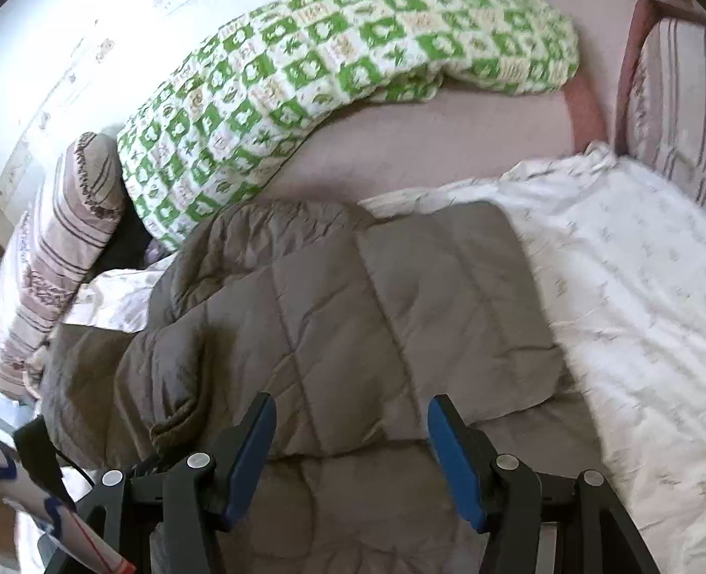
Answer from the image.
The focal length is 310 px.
Out of the spot at pixel x=403, y=501 and the jacket near x=357, y=313, the one further from the camera is the jacket near x=357, y=313.
From the camera's viewpoint, the closer of the spot at pixel x=507, y=318 and the spot at pixel x=152, y=295 is the spot at pixel x=507, y=318.
In this image, the depth of the spot at pixel x=490, y=458 is roughly 6.9 centimetres.
The distance between the lens and the spot at pixel x=290, y=489 is 19.1 centimetres.
